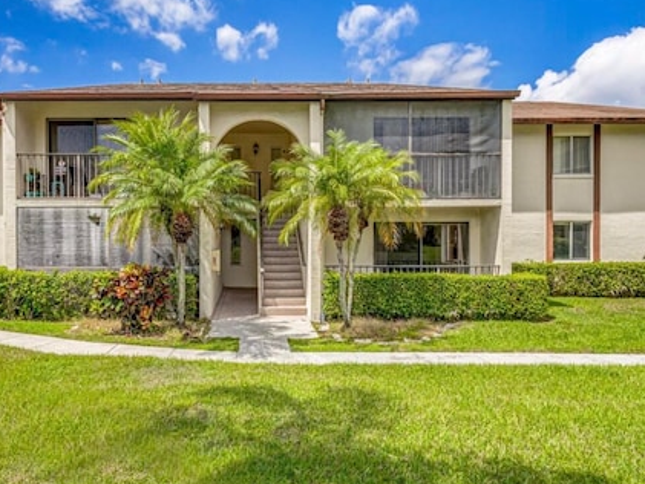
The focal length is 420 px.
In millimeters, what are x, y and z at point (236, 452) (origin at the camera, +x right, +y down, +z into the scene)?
(-938, 2235, 4479)

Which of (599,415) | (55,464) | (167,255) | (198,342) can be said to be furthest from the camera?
(167,255)

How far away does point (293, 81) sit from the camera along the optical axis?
20.1 meters

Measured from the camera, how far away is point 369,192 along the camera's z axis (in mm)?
10085

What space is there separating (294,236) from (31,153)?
8735mm

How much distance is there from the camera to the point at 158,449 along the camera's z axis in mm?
4382

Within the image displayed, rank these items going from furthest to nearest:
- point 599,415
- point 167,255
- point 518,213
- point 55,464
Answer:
point 518,213 → point 167,255 → point 599,415 → point 55,464

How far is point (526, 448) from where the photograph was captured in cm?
513

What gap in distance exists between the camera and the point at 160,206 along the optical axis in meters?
9.41

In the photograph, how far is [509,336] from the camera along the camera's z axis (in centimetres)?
1048

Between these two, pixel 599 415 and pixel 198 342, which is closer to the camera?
pixel 599 415

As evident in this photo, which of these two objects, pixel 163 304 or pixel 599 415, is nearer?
pixel 599 415

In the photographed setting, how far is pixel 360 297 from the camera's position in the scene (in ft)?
38.5

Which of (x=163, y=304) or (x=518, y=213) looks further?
(x=518, y=213)

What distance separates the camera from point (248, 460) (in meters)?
4.35

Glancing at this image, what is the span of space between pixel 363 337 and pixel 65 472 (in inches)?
282

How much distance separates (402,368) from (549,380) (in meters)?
2.29

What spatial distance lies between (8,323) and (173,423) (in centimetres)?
728

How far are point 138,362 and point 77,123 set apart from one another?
9862 millimetres

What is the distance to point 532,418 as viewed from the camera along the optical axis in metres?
5.95

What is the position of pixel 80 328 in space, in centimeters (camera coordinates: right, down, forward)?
(-578, 206, 934)

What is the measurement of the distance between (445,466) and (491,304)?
817 cm

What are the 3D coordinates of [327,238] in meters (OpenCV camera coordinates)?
(0.06, -0.14, 12.91)
